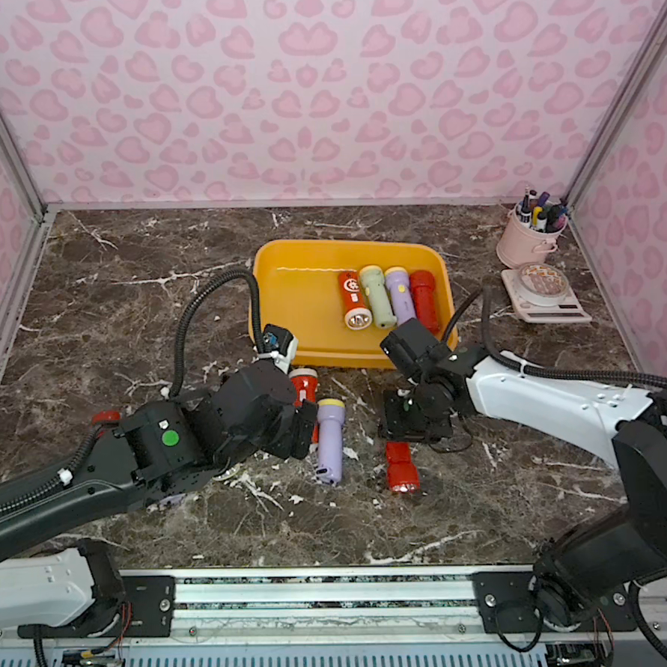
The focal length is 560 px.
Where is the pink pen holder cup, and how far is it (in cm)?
(522, 246), 105.3 cm
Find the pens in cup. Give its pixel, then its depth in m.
(536, 211), 1.021 m
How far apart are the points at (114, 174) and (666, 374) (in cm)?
113.0
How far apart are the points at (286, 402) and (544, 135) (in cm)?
89.1
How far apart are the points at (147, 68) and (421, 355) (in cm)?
69.8
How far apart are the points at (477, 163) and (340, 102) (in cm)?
33.6
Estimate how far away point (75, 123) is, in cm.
111.0
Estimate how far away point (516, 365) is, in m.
0.606
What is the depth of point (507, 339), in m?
1.014
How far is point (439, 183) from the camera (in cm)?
124.5
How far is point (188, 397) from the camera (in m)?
0.572
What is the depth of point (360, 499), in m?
0.839
